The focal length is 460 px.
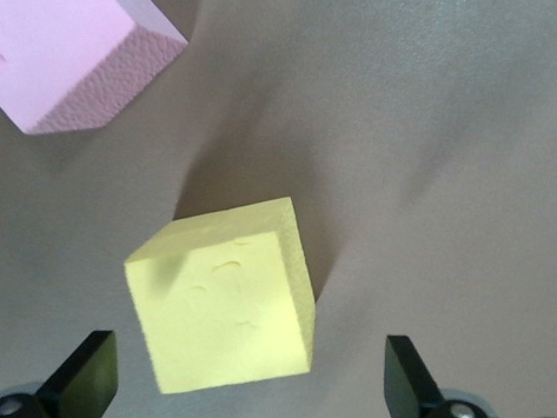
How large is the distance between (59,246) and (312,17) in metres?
0.175

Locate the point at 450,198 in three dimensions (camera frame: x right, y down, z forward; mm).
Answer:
(83, -5, 219)

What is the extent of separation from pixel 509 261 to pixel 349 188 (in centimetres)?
8.7

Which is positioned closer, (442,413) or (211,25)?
(442,413)

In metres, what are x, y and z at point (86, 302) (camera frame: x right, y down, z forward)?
(-0.104, 0.050, 0.250)

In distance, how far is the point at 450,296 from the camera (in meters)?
0.231

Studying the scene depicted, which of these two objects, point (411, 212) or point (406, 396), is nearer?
point (406, 396)

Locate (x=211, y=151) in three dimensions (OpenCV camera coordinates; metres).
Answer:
(-0.033, -0.029, 0.224)

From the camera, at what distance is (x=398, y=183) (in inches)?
8.63

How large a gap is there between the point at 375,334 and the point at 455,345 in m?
0.041

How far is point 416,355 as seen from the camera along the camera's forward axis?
0.138m

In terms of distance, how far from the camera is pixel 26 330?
0.258 m

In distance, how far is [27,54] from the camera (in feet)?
0.529

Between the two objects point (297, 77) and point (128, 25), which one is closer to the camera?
point (128, 25)

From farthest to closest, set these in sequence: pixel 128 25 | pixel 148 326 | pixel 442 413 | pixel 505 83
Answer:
pixel 505 83
pixel 148 326
pixel 128 25
pixel 442 413

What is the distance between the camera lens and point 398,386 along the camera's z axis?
137 mm

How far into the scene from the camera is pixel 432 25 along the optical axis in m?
0.201

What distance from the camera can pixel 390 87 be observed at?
0.209 meters

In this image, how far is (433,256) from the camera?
0.226 meters

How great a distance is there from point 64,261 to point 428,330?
0.195 meters

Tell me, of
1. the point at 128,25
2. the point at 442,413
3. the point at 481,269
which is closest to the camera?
the point at 442,413

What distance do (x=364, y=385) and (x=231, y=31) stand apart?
0.193 meters

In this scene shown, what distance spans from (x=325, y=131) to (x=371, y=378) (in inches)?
5.23
